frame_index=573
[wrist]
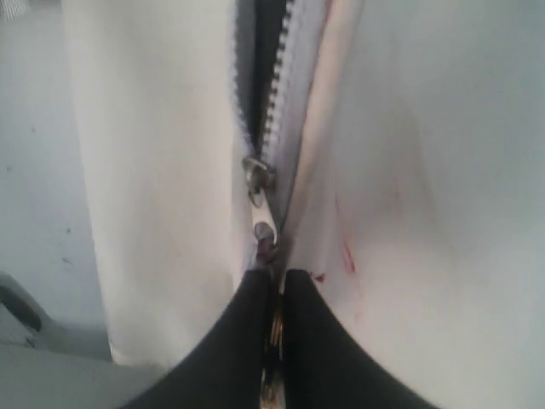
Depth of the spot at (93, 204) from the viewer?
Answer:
about 189 millimetres
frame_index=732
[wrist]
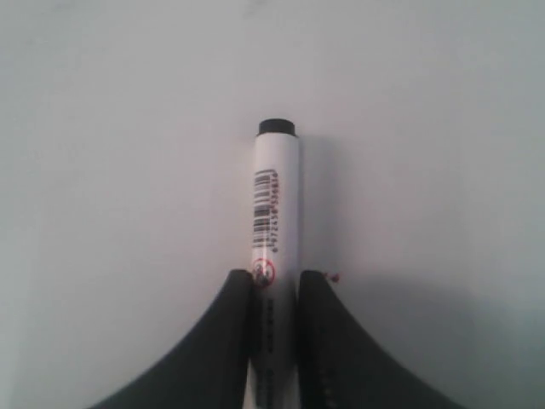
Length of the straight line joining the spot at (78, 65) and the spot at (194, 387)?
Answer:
about 130 millimetres
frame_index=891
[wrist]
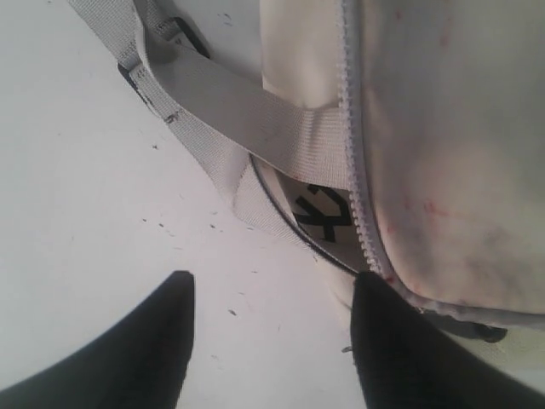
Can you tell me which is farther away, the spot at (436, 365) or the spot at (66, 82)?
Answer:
the spot at (66, 82)
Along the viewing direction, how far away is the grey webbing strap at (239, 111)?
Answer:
about 228 millimetres
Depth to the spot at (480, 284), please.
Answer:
about 156 millimetres
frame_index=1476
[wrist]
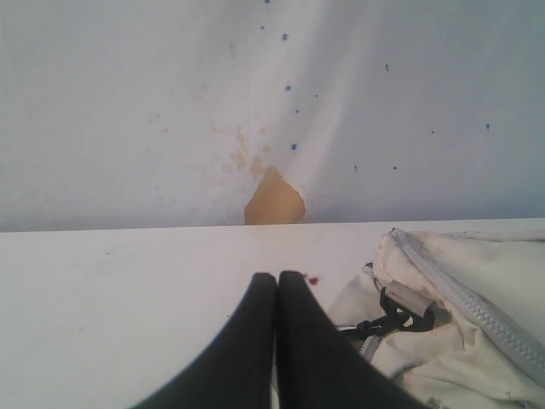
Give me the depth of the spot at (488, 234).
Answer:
about 407 millimetres
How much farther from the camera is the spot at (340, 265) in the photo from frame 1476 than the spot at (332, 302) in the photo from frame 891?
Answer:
329 millimetres
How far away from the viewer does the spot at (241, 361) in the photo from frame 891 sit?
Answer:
about 287 millimetres
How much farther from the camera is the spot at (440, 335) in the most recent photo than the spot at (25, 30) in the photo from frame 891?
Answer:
42 millimetres
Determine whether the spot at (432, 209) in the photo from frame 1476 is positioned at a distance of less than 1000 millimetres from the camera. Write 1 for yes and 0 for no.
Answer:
1
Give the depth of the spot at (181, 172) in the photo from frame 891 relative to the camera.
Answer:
about 259 millimetres
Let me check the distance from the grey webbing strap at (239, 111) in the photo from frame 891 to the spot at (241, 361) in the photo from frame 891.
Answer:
about 170 millimetres
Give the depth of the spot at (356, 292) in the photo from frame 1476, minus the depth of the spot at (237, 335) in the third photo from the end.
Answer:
430 millimetres
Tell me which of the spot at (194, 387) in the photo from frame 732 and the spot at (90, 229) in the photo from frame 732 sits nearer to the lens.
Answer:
the spot at (194, 387) in the photo from frame 732
